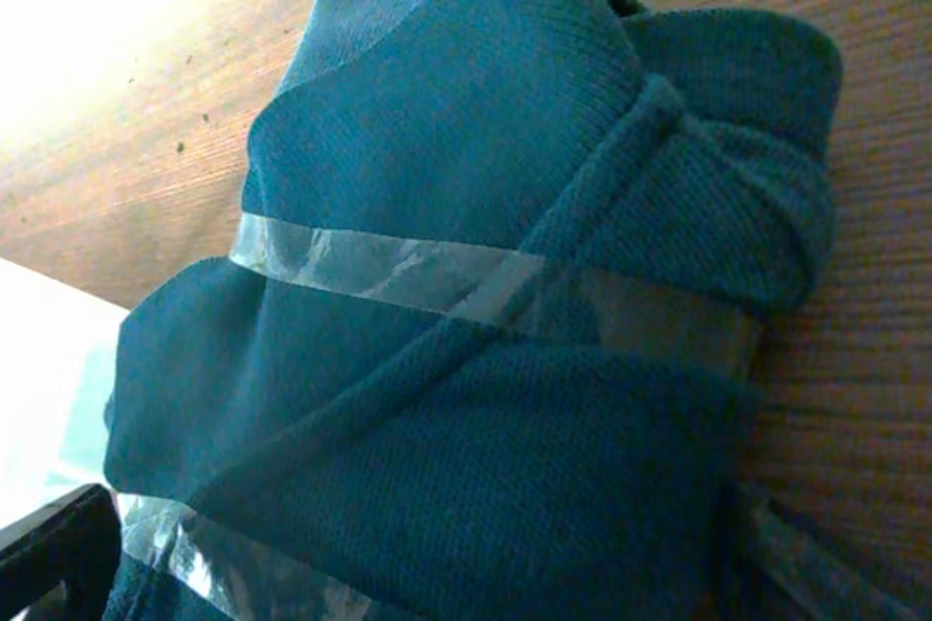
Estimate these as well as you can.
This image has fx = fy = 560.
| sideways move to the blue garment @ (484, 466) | 1.4 centimeters to the right |
